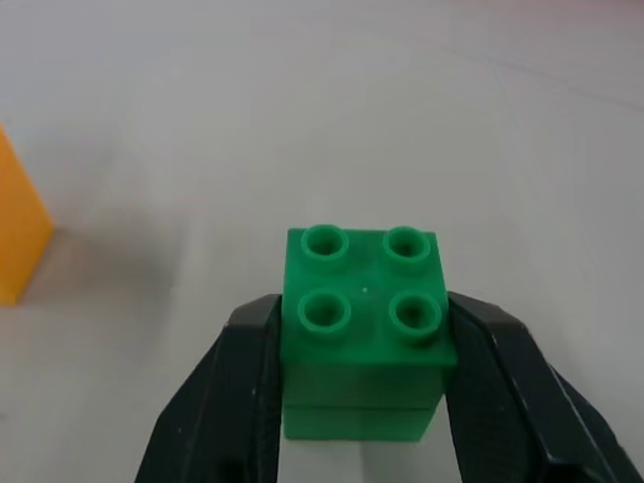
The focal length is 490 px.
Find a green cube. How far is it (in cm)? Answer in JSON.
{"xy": [367, 342], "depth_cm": 8.5}
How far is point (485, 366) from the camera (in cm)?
7.3
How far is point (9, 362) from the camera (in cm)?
12.0
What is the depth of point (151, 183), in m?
0.162
